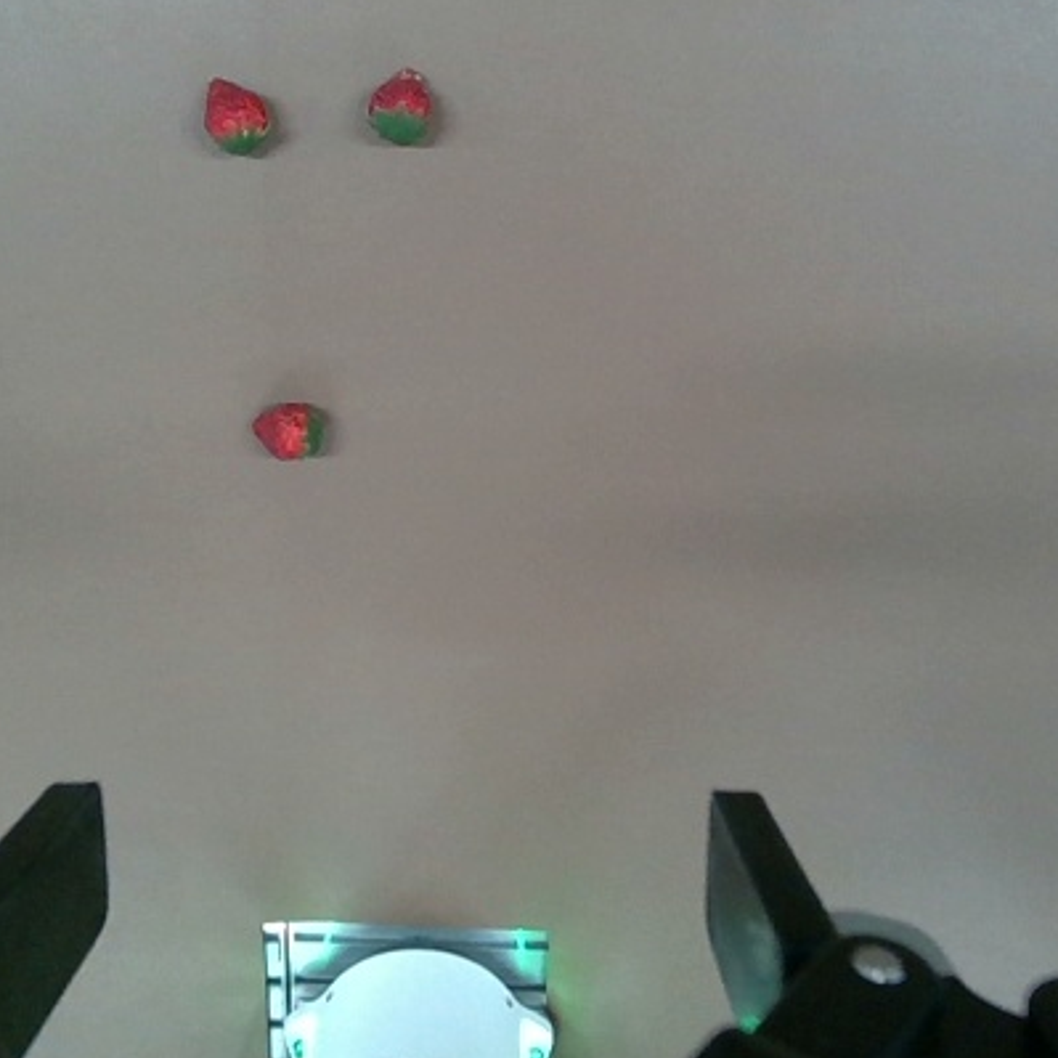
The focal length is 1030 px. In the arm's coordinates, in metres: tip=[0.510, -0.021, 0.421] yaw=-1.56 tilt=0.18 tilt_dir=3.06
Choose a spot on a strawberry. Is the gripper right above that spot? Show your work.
Strawberry: pixel (404, 107)
Where the gripper would land: (468, 322)
Error right in the image ≈ -0.030 m
Error up in the image ≈ 0.114 m
Image right, in the arm's axes = (cos(yaw), sin(yaw)) = (cos(-1.56), sin(-1.56)) = (0.011, -1.000)
Image up, in the arm's axes = (-sin(yaw), cos(yaw)) = (1.000, 0.011)
Move = error right * image right + error up * image up = -0.030 * (0.011, -1.000) + 0.114 * (1.000, 0.011) = (0.114, 0.031) m
Goal = tip + move = (0.510, -0.021) + (0.114, 0.031) = (0.624, 0.010) m
Distance to move = sqrt(0.114^2 + 0.031^2) = 0.118 m
Lined up (within 0.02 m)? 0.118 >= 0.02, so no
